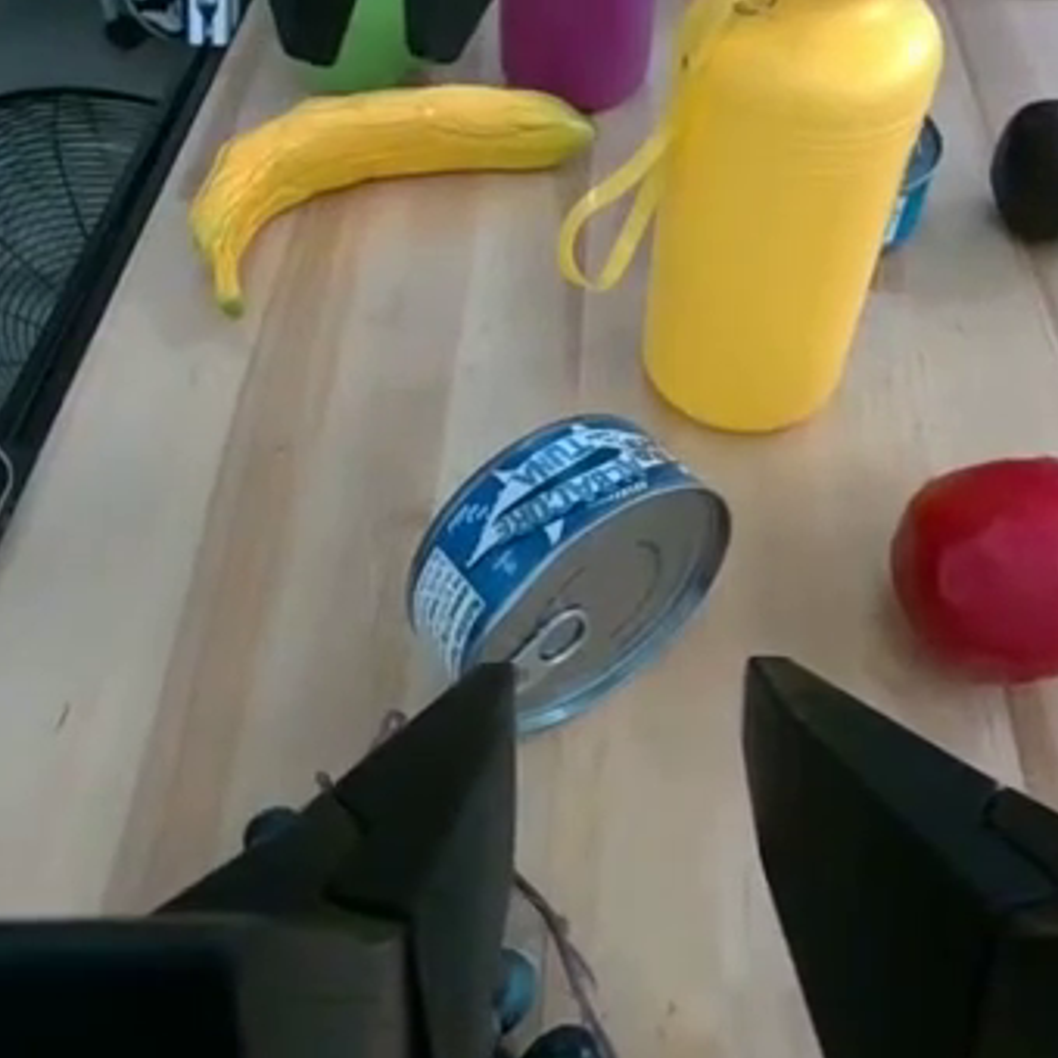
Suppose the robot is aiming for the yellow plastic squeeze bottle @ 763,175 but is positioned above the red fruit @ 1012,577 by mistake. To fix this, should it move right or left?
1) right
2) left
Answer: 2
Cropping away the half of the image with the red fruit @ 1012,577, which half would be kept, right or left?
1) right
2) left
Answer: 2
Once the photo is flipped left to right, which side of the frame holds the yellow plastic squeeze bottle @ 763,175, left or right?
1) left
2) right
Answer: 1
